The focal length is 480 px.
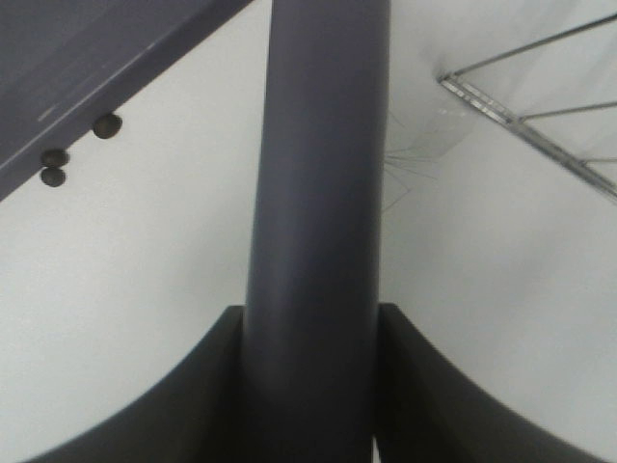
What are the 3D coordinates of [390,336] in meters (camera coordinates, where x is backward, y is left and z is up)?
(-0.099, -0.017, -0.025)

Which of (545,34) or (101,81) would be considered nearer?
(101,81)

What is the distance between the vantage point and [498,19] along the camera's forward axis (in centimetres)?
22.7

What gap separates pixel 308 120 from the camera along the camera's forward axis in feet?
0.330

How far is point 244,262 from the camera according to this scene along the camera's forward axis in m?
0.225

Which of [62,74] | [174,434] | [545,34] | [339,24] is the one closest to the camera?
[174,434]

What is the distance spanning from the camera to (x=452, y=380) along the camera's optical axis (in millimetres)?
83

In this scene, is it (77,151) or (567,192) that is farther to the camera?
(567,192)

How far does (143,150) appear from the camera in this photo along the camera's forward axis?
0.212m

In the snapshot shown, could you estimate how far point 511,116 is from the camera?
0.767 feet

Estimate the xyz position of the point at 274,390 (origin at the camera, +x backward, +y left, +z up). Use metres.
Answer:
(-0.091, 0.007, -0.033)

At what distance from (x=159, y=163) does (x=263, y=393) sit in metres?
0.147

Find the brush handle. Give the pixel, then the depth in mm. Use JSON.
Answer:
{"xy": [317, 193], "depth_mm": 98}

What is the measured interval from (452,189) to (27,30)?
0.198 m

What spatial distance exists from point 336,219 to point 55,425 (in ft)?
0.660

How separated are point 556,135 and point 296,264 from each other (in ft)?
0.642

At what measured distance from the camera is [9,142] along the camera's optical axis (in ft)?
0.666

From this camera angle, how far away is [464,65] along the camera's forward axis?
0.227m
